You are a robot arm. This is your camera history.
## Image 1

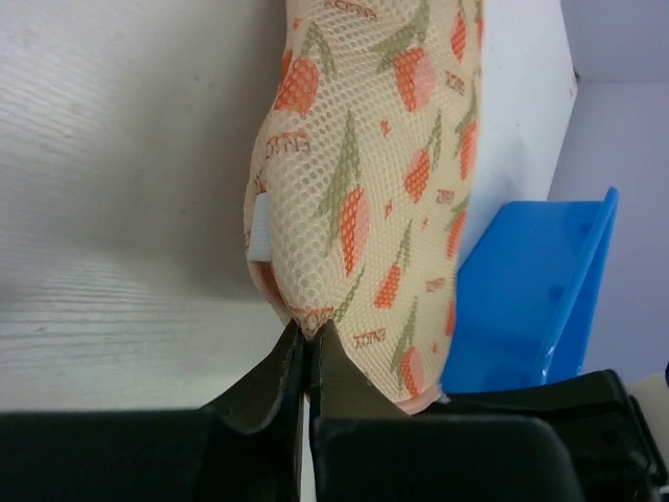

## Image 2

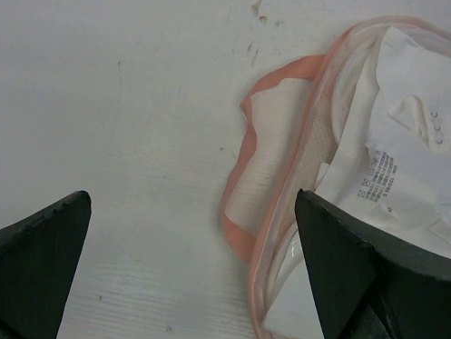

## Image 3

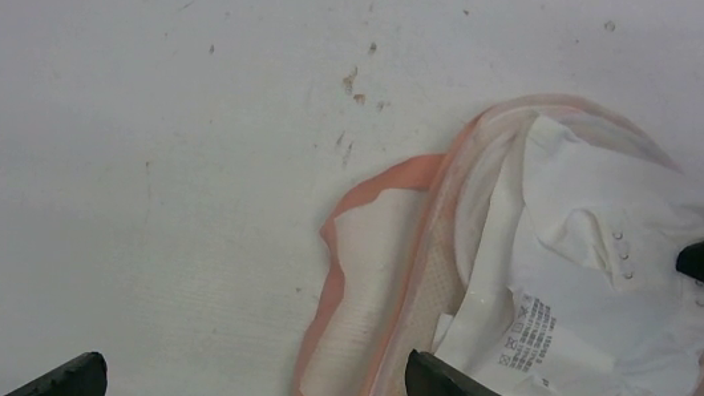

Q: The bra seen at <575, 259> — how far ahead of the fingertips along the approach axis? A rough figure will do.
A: It's 0.11 m.
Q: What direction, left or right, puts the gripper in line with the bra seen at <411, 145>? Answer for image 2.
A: I'm going with right.
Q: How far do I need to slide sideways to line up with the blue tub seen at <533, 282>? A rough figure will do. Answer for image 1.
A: 0.20 m right.
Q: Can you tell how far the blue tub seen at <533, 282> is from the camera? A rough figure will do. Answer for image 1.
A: About 0.41 m from the camera.
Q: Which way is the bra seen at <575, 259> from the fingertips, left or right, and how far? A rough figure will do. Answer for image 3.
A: Roughly 0.16 m right.
